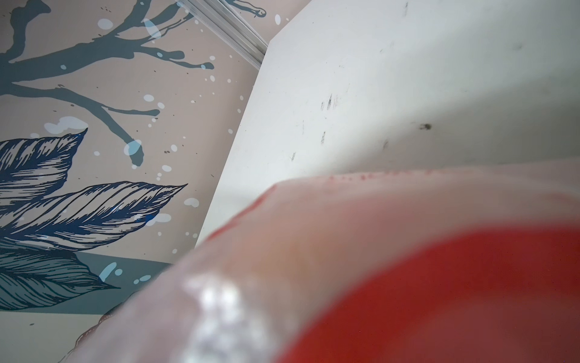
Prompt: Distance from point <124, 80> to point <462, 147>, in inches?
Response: 18.2 inches.

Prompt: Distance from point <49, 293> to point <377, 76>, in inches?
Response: 19.7 inches.

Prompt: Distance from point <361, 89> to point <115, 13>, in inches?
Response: 16.7 inches.

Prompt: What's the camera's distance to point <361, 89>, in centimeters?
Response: 17.6 centimeters.

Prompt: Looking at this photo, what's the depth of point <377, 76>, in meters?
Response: 0.166 meters.

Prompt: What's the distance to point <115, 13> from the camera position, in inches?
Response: 13.2 inches.

